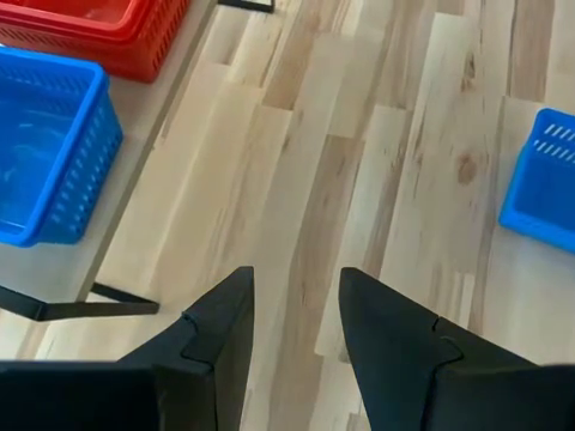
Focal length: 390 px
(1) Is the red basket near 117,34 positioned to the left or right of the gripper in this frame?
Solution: left
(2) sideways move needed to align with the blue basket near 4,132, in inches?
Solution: 8.4 inches to the left
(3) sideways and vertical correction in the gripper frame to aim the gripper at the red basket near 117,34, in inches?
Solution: 4.1 inches to the left / 3.2 inches up
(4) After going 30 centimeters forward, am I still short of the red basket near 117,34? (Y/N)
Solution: N
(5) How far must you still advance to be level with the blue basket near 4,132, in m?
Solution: ~0.202 meters
